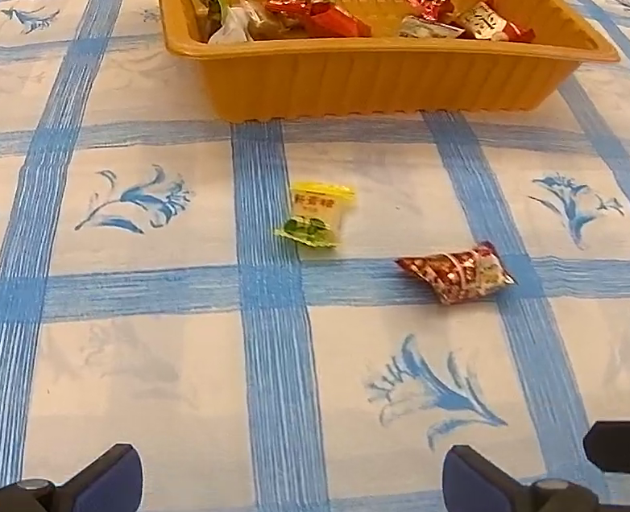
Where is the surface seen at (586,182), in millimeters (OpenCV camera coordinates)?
(169, -48, 347)

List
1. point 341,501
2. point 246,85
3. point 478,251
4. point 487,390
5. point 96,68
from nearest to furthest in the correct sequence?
1. point 341,501
2. point 487,390
3. point 478,251
4. point 246,85
5. point 96,68

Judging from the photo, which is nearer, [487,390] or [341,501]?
[341,501]

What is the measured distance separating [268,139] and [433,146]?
0.10 meters

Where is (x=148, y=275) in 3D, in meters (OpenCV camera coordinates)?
(-0.075, 0.008, 0.265)

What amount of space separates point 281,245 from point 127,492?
0.18 meters

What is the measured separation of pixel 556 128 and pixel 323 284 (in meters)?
0.22

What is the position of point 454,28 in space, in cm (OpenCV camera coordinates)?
(10.1, -16.6, 40.8)

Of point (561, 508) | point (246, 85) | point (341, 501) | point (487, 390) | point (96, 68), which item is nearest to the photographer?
point (561, 508)

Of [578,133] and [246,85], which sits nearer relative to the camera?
[246,85]

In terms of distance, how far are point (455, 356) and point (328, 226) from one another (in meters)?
0.08

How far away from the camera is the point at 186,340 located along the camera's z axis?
246 mm

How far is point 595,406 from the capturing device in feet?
0.80

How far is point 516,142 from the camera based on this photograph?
362 mm

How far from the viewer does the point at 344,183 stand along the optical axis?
0.32m

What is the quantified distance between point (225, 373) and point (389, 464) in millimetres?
75

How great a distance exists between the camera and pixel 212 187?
0.31m

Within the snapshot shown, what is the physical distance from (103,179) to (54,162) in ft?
0.12

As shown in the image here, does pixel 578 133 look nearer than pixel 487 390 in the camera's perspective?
No

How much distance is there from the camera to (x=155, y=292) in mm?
260

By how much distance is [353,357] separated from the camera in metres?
0.25

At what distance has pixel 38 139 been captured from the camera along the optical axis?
322 millimetres

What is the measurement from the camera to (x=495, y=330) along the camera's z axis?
26.5 cm
